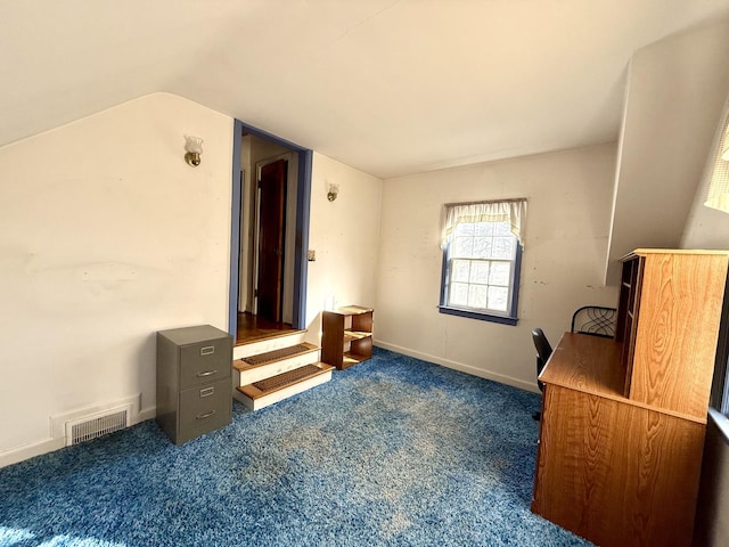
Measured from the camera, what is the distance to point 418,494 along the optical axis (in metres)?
1.63

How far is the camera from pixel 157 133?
2096 mm

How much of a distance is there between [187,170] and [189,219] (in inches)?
14.7

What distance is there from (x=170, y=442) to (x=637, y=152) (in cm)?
340

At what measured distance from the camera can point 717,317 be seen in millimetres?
1188

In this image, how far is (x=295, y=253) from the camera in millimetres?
3305

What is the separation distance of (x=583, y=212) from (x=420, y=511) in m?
2.81

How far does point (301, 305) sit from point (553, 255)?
2.66 metres

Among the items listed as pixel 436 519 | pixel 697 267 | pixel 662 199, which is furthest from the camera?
pixel 662 199

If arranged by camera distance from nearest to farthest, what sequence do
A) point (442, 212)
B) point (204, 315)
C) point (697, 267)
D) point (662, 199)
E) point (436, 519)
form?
point (697, 267), point (436, 519), point (662, 199), point (204, 315), point (442, 212)

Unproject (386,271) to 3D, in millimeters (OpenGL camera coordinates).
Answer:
(315, 24, -4152)

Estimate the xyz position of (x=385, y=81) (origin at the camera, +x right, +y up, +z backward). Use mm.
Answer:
(134, 1218, -1860)

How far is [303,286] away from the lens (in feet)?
10.7

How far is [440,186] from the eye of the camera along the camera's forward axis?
11.9 feet

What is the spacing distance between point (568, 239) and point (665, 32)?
1.78 m

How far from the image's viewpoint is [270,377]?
2.71 m

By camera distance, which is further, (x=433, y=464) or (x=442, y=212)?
(x=442, y=212)

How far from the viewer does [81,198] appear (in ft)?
6.03

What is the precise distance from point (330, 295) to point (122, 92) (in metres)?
2.53

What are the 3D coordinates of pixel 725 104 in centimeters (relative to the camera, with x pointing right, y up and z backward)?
(172, 81, -140)

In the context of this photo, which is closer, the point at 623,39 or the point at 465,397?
the point at 623,39

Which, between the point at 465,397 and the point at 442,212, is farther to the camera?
the point at 442,212

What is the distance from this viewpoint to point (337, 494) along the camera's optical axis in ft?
5.24
